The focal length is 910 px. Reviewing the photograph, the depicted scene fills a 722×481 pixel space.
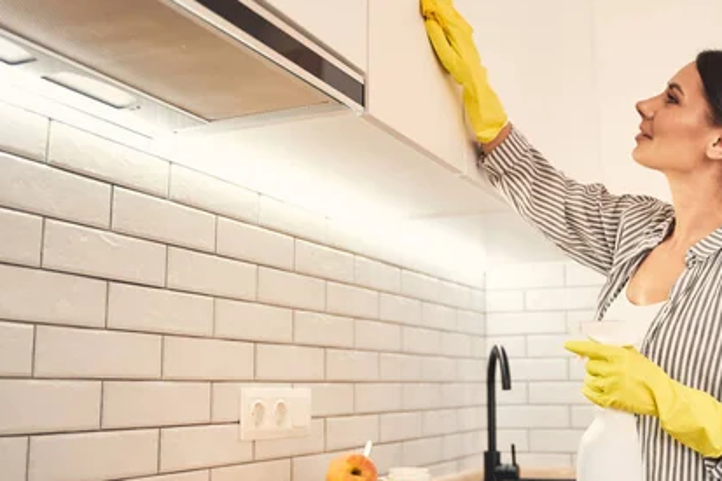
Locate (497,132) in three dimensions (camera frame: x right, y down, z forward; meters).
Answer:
(0.28, -0.22, 1.83)

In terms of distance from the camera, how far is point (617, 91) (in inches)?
123

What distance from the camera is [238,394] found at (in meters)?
1.72

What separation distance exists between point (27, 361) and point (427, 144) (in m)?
0.74

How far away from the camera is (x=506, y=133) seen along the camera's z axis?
187 centimetres

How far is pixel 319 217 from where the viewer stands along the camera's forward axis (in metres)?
2.05

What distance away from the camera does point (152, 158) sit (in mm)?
1549

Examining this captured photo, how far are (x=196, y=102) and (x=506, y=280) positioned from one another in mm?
1943

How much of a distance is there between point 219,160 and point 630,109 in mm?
1875

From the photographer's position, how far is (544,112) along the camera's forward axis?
2.32 metres

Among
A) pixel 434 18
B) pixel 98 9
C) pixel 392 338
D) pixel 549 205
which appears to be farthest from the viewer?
pixel 392 338

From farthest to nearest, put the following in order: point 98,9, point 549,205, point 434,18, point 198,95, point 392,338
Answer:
point 392,338
point 549,205
point 434,18
point 198,95
point 98,9

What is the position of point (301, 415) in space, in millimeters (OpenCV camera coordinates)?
(-121, 359, 1899)

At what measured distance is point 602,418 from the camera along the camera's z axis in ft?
4.84

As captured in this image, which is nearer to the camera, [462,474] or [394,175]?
[394,175]

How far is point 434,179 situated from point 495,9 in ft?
1.55

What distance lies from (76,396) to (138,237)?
280 millimetres

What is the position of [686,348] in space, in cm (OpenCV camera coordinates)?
(57, 19, 158)

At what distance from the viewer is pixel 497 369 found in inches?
121

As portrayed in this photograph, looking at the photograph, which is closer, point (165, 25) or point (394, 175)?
point (165, 25)

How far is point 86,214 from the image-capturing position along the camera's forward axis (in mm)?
1389

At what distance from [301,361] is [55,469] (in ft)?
2.33
